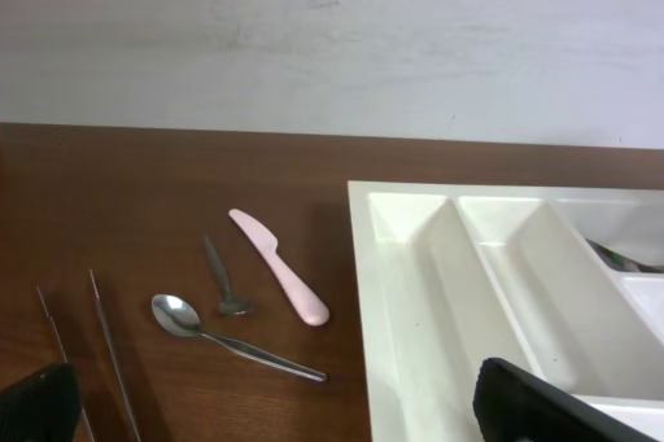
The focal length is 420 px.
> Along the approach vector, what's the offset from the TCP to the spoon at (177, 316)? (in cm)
19.5 cm
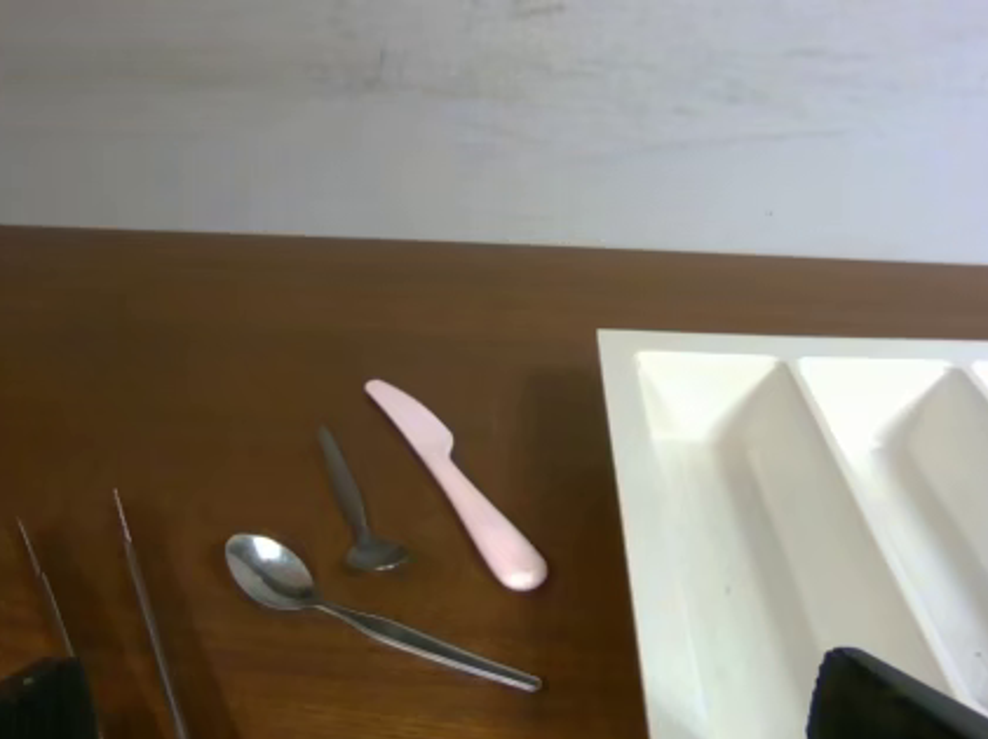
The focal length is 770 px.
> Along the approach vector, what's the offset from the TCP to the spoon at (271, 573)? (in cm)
19.5 cm
